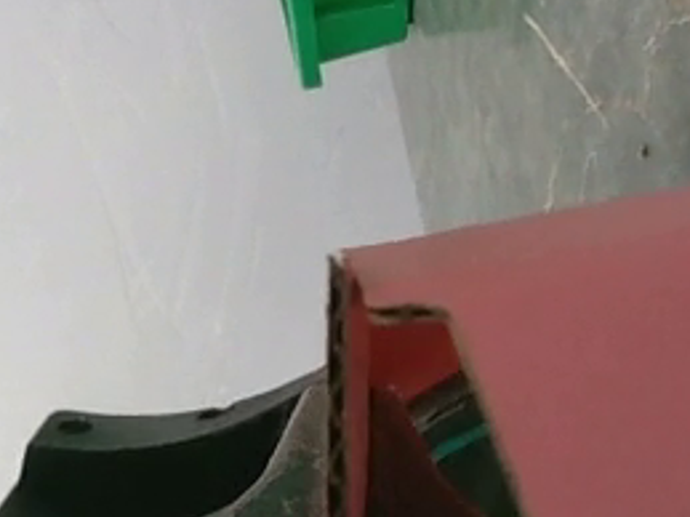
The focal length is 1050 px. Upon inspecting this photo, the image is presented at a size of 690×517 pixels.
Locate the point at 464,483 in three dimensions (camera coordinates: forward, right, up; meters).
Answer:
(0.170, 0.020, -0.037)

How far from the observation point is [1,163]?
0.72 metres

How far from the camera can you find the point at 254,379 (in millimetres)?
728

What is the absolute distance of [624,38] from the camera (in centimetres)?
24.3

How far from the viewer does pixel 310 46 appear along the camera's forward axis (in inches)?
20.18

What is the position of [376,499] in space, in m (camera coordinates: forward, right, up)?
(0.103, 0.003, -0.024)

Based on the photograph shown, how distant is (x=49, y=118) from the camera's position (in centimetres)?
72.4

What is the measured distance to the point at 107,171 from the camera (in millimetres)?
725

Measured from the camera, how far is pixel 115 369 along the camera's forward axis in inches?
28.50

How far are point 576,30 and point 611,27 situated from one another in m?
0.03

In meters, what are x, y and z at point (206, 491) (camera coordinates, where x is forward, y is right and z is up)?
(0.226, -0.030, -0.051)

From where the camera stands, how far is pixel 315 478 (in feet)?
0.36

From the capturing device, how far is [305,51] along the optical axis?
515 mm

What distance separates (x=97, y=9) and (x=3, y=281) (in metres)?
0.20

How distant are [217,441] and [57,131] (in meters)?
0.54
